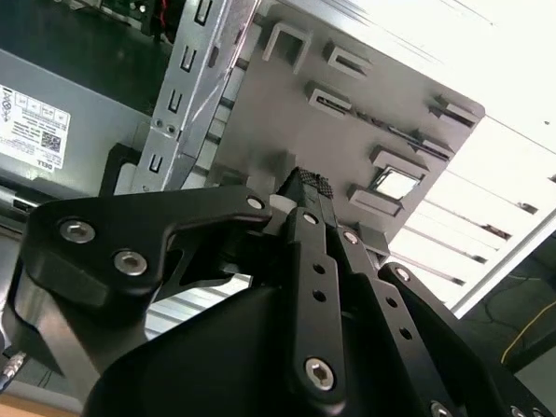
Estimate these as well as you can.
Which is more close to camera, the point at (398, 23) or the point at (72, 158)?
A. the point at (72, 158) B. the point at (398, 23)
A. the point at (72, 158)
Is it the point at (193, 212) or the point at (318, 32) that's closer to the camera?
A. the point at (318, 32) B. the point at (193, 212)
B. the point at (193, 212)
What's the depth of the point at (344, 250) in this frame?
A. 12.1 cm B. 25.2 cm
A. 12.1 cm
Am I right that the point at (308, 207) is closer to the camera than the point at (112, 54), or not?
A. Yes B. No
A. Yes
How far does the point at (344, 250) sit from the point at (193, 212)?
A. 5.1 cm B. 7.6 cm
A. 5.1 cm
